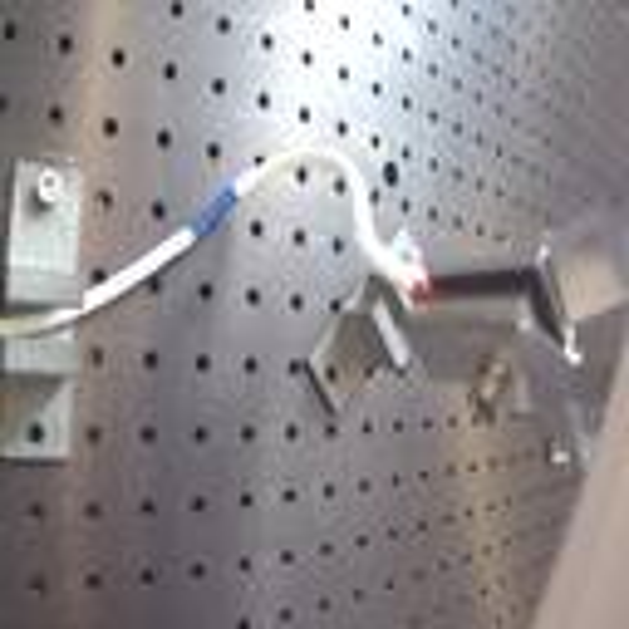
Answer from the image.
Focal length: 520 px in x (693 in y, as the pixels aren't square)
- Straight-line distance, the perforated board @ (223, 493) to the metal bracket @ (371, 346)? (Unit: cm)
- 9.6cm.
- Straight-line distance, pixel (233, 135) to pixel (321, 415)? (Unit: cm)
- 11.9cm.
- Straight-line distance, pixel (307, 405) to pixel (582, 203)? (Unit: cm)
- 34.1cm.
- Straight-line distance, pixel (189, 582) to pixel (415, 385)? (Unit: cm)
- 16.2cm.
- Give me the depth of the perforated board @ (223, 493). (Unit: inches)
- 9.5in.
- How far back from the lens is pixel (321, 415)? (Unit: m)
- 0.275m.
